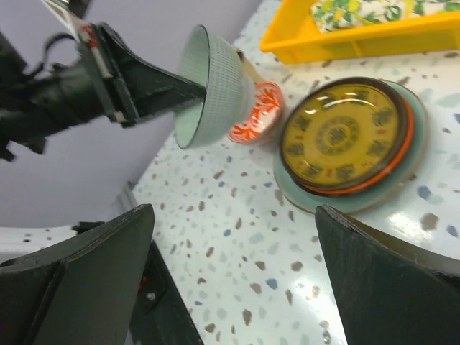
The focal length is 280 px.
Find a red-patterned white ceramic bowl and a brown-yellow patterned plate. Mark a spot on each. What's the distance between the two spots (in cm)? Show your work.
Red-patterned white ceramic bowl: pixel (267, 95), depth ≈ 48.1 cm
Brown-yellow patterned plate: pixel (347, 134), depth ≈ 34.0 cm
Gap across the image ≈ 11.9 cm
Depth gap = 48.1 - 34.0 = 14.1 cm
Straight-line distance = √(gap across the image² + depth gap²) = √(11.9² + 14.1²) = 18.5 cm
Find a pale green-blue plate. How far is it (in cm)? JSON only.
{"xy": [369, 198], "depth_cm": 30.6}
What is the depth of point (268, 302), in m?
0.363
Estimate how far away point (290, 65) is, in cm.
53.5
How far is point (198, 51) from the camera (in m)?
0.289
